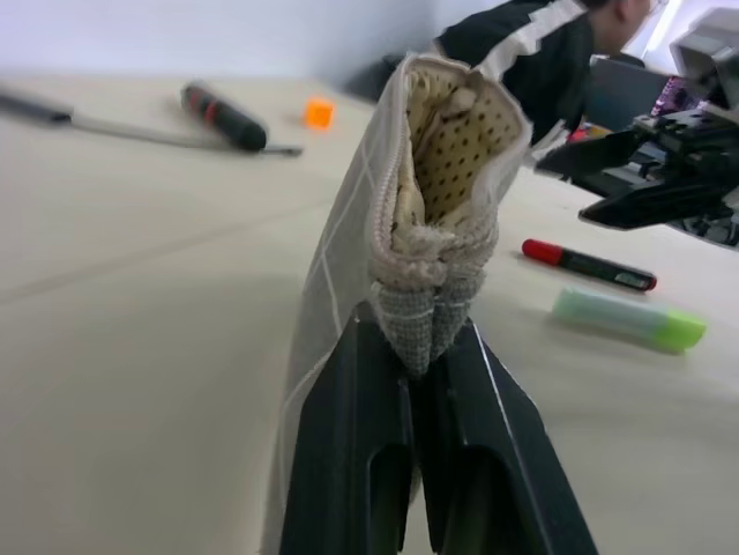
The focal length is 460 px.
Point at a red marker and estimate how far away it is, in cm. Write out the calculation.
Location: (598, 268)
Edge pixels: (522, 246), (655, 285)
Span in pixels = √((655 - 522)² + (285 - 246)²) = 139 px
Real span ≈ 12.6 cm
Depth = focal length · real span / span in pixels = 460 · 12.6 / 139 = 41.7 cm
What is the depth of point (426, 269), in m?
0.060
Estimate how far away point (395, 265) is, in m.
0.060
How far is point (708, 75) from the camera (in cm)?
25.5
